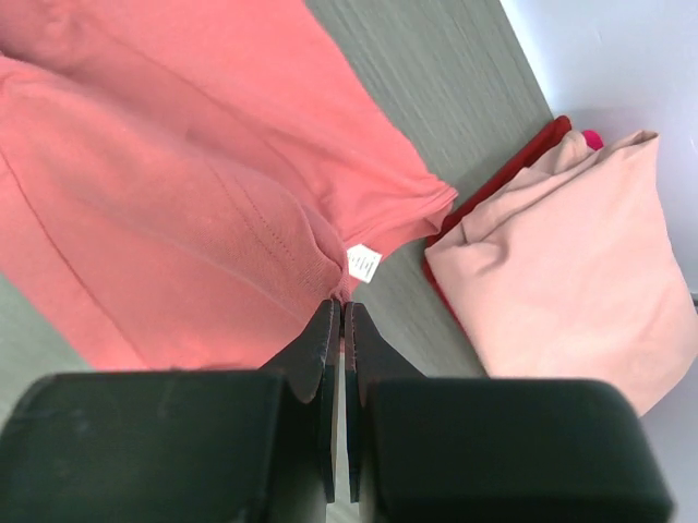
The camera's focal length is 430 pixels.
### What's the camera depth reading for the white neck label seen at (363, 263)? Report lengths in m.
0.348 m

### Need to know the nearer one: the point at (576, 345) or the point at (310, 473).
the point at (310, 473)

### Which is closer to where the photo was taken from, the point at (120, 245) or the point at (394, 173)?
the point at (120, 245)

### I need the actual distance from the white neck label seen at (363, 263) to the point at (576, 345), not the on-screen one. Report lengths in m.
0.193 m

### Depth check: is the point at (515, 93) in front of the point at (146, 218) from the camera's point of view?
no

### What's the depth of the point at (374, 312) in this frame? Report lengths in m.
0.360 m

